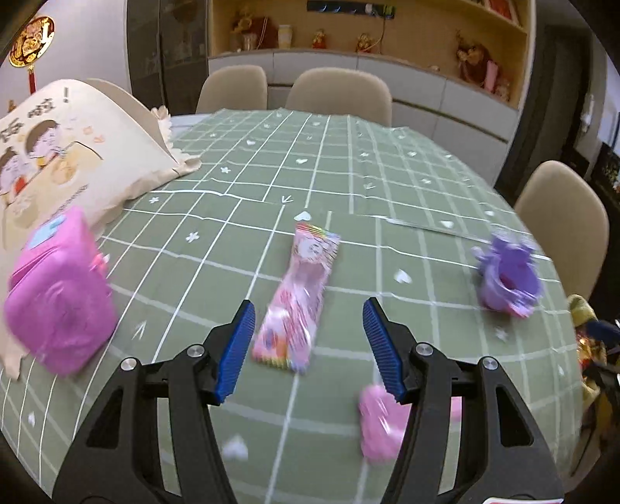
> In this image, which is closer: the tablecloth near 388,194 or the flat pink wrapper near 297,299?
flat pink wrapper
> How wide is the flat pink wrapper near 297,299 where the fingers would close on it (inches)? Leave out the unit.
1.3
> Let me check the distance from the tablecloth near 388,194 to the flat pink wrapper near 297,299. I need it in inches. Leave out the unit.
7.3
